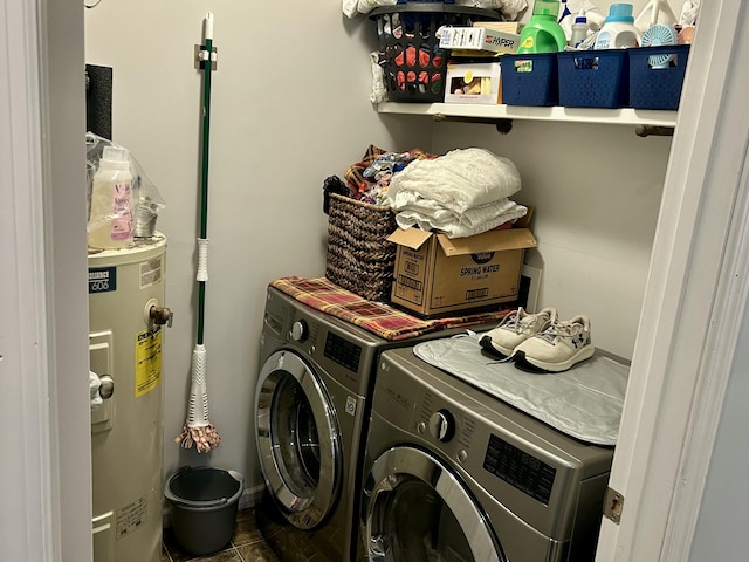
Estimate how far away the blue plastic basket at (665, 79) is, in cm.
148.6
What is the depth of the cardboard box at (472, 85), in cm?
203.1
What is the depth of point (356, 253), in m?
2.092
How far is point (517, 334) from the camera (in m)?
1.707
